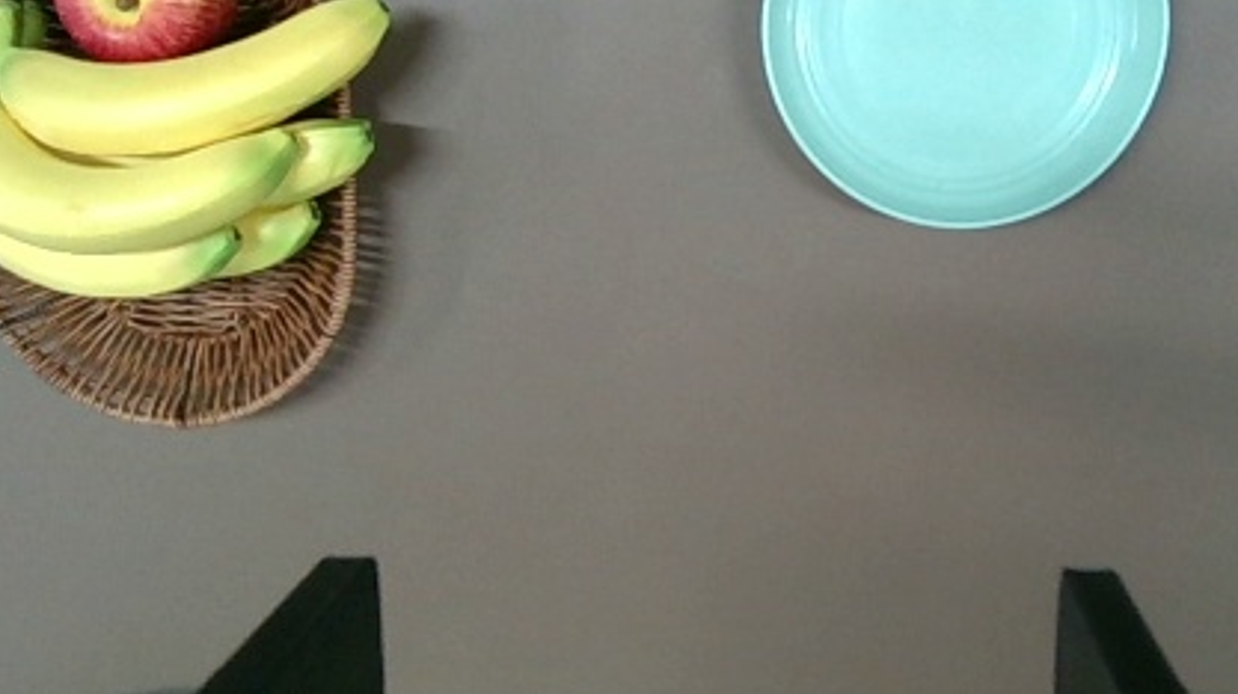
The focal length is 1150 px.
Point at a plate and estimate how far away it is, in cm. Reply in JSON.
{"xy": [963, 22], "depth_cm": 58.3}
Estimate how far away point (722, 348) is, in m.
0.618
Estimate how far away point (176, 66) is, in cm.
52.0
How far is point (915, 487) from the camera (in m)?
0.630
